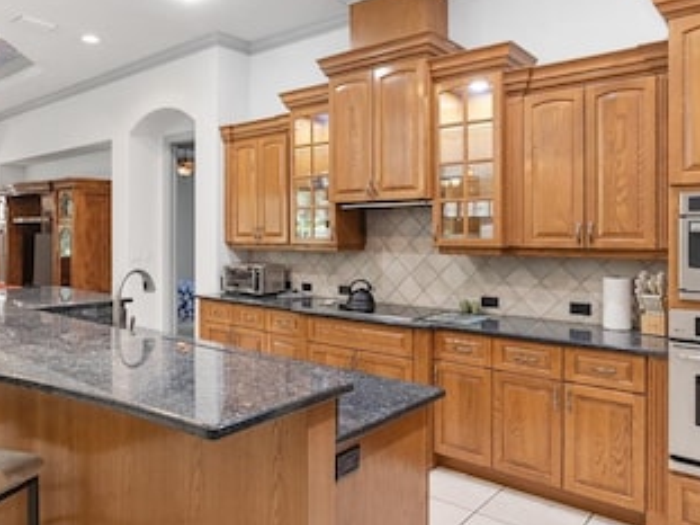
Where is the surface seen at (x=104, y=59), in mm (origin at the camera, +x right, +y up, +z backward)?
(-2438, 2000, -5275)

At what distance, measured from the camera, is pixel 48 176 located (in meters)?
8.04

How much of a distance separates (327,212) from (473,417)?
5.79ft

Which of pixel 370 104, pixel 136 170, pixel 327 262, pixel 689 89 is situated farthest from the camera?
pixel 136 170

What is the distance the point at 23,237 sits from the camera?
7098 millimetres

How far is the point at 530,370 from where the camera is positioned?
312 cm

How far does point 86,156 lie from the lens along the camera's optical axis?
24.8ft

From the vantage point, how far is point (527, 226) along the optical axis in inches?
134

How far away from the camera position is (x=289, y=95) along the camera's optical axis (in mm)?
4285

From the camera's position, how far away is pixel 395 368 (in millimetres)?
3544

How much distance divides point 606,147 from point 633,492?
5.55 feet

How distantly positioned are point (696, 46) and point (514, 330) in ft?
5.20

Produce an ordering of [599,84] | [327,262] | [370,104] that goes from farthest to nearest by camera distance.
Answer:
[327,262] → [370,104] → [599,84]

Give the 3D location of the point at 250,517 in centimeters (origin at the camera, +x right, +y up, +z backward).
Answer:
(-27, -66, -151)

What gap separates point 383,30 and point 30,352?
306cm

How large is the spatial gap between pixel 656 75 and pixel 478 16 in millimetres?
1285

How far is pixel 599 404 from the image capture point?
2.94 meters

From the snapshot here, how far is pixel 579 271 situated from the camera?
351 cm

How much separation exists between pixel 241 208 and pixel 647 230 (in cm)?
301

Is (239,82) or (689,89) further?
(239,82)

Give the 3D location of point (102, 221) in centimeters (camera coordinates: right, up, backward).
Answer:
(-308, 51, -670)

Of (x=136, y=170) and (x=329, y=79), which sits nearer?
(x=329, y=79)
